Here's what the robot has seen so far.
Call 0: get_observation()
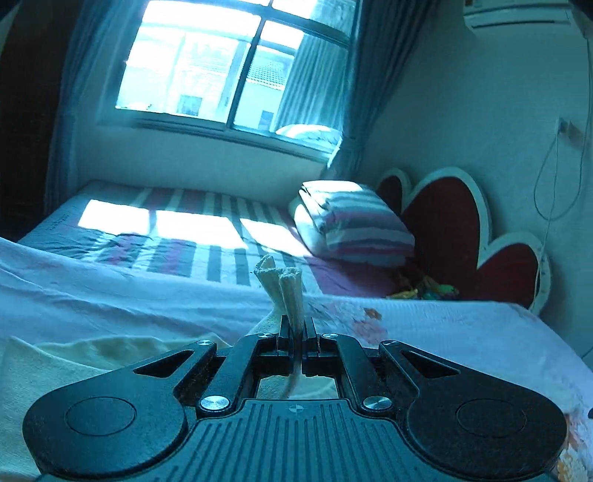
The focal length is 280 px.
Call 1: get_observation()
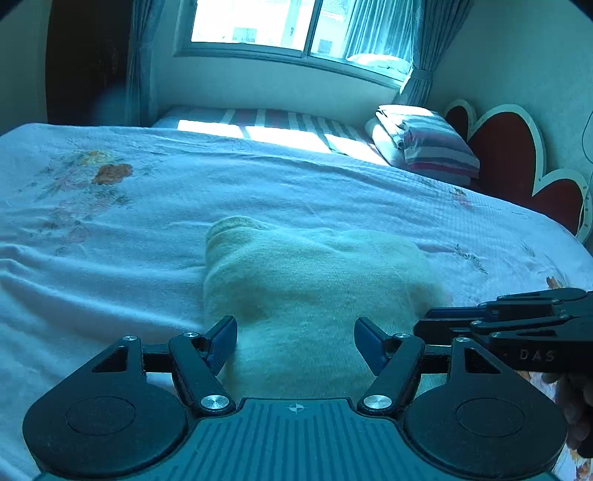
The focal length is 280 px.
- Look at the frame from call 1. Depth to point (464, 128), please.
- 146 cm
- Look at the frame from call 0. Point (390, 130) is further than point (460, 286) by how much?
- 53 cm
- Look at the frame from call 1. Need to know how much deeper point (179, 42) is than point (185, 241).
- 98 cm
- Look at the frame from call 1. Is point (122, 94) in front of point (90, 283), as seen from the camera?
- nope
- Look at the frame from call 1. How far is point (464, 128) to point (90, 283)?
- 204 cm
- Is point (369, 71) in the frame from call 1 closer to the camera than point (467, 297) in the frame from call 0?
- nope
